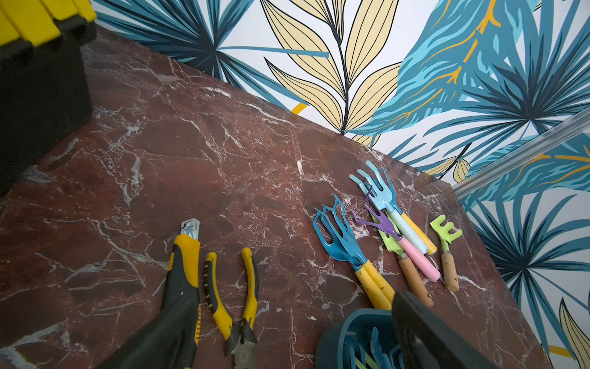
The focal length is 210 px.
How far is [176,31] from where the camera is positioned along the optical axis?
1.238ft

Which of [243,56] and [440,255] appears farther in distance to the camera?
[440,255]

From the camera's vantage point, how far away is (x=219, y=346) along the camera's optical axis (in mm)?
213

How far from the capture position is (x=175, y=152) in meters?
0.304

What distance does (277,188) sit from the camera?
0.361 m

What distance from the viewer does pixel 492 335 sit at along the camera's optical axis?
1.419ft

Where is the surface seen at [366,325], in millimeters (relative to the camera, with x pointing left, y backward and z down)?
(-92, -261, 168)

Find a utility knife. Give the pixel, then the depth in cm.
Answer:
(187, 255), 22.7 cm

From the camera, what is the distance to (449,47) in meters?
0.422

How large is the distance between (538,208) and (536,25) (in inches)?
18.12

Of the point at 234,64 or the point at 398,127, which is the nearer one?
the point at 234,64

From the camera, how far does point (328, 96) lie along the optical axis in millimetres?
486

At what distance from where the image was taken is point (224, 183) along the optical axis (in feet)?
1.038

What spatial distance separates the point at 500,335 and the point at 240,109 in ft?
2.333

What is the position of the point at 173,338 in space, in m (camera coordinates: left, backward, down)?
(0.046, -0.078, 0.055)

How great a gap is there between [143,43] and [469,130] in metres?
0.814

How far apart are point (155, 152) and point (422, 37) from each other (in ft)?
1.690

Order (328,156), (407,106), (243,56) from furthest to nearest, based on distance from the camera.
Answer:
(407,106) > (328,156) > (243,56)
